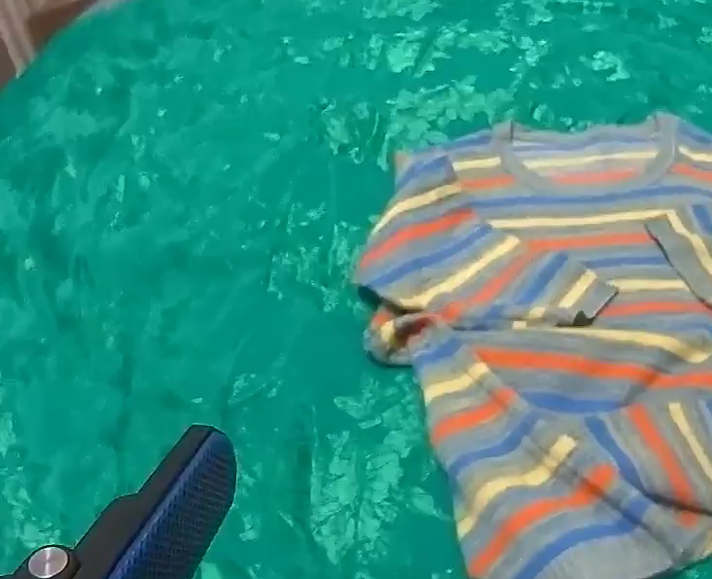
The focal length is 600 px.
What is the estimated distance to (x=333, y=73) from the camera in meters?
0.70

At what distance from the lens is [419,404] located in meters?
0.37

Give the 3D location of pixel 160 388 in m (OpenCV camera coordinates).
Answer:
(-0.146, 0.072, 0.423)

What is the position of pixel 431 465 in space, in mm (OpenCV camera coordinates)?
(42, 104, 343)

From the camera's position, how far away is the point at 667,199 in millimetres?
448

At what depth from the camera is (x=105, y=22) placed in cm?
110.9

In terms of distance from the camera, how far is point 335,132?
0.60 metres

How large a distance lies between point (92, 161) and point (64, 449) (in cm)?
39.0

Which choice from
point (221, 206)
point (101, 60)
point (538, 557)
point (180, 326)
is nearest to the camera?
point (538, 557)

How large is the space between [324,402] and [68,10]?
77.24 inches

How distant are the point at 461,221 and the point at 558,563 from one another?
0.939ft

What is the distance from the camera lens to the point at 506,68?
2.085 feet

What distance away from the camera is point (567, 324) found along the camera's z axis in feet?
1.22

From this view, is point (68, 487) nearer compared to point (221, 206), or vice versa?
point (68, 487)

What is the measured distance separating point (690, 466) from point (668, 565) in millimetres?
62

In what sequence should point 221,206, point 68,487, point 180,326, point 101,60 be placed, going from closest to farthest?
point 68,487
point 180,326
point 221,206
point 101,60

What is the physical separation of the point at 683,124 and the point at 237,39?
646 millimetres

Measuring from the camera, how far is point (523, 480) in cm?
29.5

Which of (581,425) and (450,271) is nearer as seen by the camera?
(581,425)

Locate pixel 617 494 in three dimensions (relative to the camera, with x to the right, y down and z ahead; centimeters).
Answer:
(12.7, 10.5, 26.9)

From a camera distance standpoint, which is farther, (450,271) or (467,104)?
(467,104)

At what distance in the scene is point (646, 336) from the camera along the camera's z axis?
34.7cm

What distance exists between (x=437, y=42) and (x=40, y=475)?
2.117 ft
